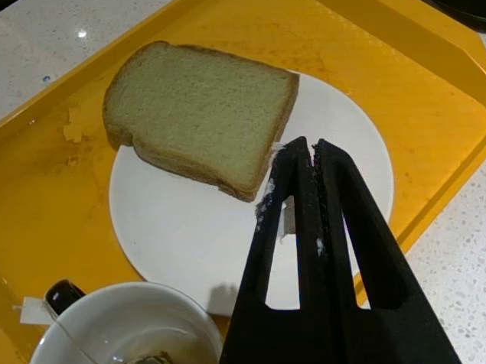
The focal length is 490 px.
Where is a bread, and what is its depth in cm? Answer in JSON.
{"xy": [200, 115], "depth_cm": 37.5}
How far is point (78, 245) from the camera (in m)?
0.360
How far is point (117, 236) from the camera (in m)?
0.343
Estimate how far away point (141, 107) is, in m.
0.370
